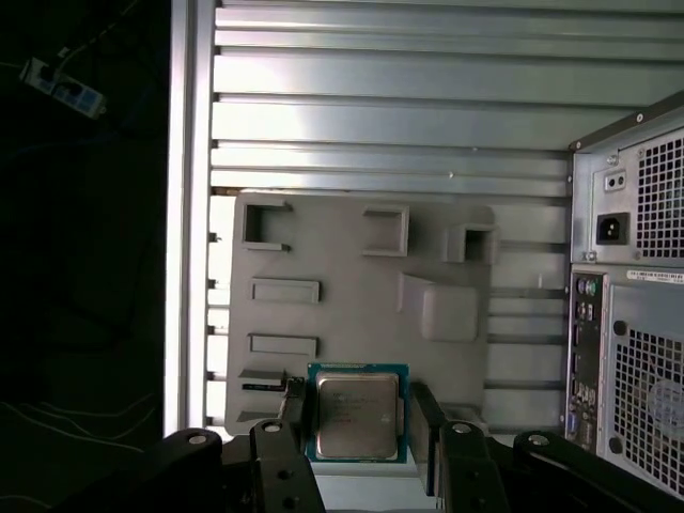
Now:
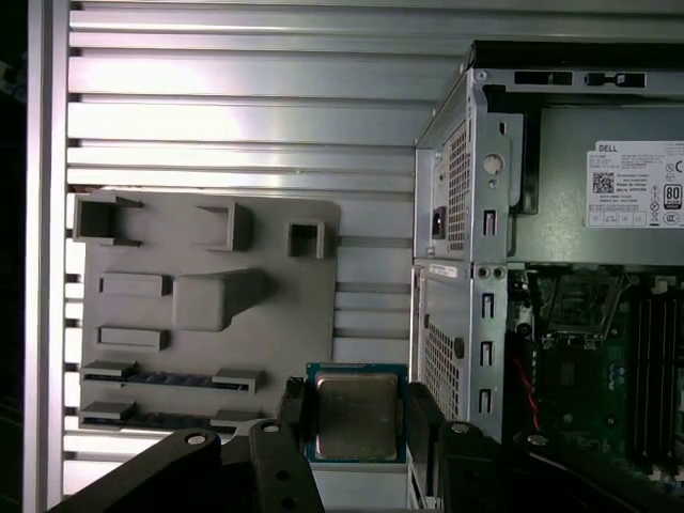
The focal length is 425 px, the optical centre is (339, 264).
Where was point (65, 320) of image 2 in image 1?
[207, 327]
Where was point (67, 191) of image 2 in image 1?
[210, 194]
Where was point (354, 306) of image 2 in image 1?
[505, 311]
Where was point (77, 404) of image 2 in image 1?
[221, 414]
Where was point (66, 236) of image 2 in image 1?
[209, 240]
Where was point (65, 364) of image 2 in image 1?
[207, 373]
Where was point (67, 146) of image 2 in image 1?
[211, 148]
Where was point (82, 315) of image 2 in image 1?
[228, 322]
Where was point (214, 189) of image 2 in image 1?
[365, 193]
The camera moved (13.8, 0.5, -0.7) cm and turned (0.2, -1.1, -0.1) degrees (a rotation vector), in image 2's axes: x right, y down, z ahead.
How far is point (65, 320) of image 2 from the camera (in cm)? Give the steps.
Same point in image 1: (207, 327)
Lens distortion: small
Corrected for the turn = (207, 327) rotated by (-0.2, 1.1, 0.1) degrees = (216, 328)
Parallax in x = 216 - 65 = 151 px
Pixels from centre = 216 - 339 = -123 px
Depth = (focal length * move right - pixels from centre * move ahead) / parallax = (425 * 13.8 - (-123) * (-0.7)) / 151 = (5865 - 86.1) / 151 = 5778.9 / 151 = 38.3 cm
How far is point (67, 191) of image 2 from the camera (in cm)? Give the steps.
Same point in image 1: (210, 194)
Lens distortion: small
Corrected for the turn = (210, 194) rotated by (-0.2, 1.1, 0.1) degrees = (219, 196)
Parallax in x = 219 - 67 = 152 px
Pixels from centre = 219 - 339 = -120 px
Depth = (focal length * move right - pixels from centre * move ahead) / parallax = (425 * 13.8 - (-120) * (-0.7)) / 152 = (5865 - 84) / 152 = 5781 / 152 = 38.0 cm
